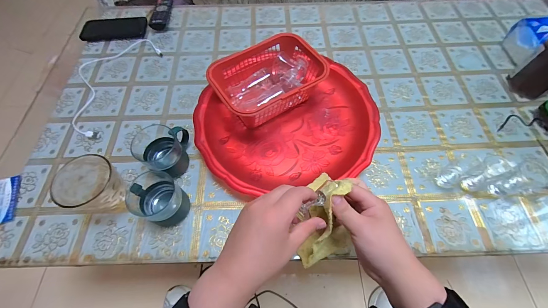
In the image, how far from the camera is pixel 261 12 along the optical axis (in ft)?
2.33

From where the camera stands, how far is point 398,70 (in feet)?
1.95

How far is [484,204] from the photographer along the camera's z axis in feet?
1.40

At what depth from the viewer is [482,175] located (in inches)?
17.14

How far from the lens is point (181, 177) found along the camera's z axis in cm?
46.0

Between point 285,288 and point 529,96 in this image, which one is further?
point 285,288

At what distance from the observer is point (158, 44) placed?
2.103 ft

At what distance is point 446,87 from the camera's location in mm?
565

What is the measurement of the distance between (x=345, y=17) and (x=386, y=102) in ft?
1.05

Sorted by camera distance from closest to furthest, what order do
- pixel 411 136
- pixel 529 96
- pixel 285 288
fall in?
pixel 411 136 < pixel 529 96 < pixel 285 288

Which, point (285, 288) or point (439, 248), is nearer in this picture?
point (439, 248)

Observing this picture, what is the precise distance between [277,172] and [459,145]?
377 millimetres

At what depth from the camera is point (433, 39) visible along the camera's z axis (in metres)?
0.65

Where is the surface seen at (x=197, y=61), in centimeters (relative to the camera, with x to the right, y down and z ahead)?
(-19.3, -23.4, 61.3)

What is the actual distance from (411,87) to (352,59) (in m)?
0.16

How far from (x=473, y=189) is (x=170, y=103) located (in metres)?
0.64

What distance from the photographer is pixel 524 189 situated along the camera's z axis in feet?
1.45

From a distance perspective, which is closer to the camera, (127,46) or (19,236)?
(19,236)

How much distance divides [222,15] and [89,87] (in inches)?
15.67

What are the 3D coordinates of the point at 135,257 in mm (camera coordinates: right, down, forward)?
(-226, 170, 394)

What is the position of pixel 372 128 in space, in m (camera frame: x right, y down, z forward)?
(0.189, -0.048, 0.462)

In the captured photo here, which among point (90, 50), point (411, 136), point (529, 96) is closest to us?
point (411, 136)

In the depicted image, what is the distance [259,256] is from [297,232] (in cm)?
5.3
